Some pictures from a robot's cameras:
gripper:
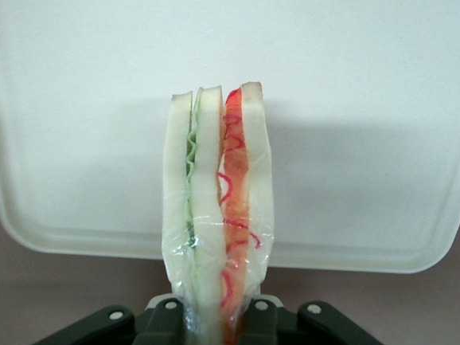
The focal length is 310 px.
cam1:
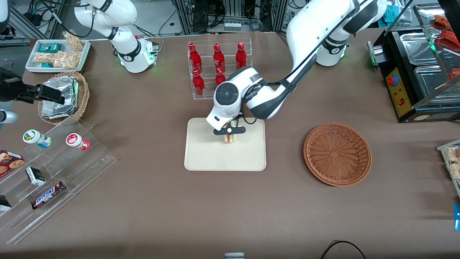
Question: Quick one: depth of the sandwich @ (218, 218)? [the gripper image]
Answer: approx. 11.5 cm

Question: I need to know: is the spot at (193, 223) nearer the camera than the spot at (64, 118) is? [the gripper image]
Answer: yep

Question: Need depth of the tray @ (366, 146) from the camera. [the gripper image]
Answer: approx. 24.2 cm

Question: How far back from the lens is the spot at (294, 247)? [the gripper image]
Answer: approx. 27.4 cm

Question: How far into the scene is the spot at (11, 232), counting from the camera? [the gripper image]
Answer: approx. 26.7 cm

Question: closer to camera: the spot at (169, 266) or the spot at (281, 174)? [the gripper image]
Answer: the spot at (169, 266)

